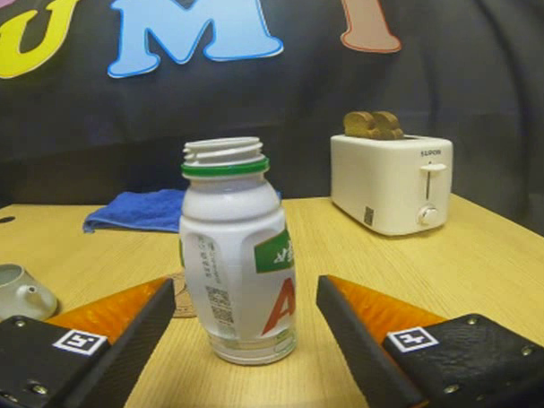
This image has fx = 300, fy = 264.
1. What's the range from the camera to the table at [476, 253] (inches)? Tell me briefly.
11.3 in or so.
2. How far back from the lens is point [75, 291] (inches)? Tell me briefly.
Maybe 10.3 in.
3. Tell me the distance from the viewpoint to point [225, 300]. Measure in inches. Tell me briefly.
5.5 in or so.
4. How far is point [75, 291] to the table at [476, 253] (inches)? Tell me briefly.
About 18.4 in, straight-line.
5. Point [170, 244] is how far from the camera (inches)? Tell me briefly.
15.7 in, roughly.
